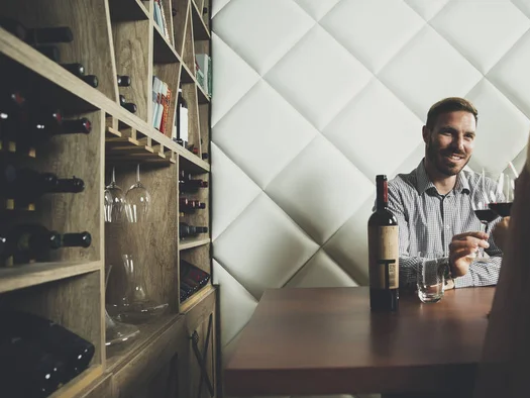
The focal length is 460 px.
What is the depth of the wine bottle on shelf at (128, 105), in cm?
124.8
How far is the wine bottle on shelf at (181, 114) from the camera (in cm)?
183.8
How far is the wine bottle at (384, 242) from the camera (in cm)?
98.2
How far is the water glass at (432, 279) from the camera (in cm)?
108.6
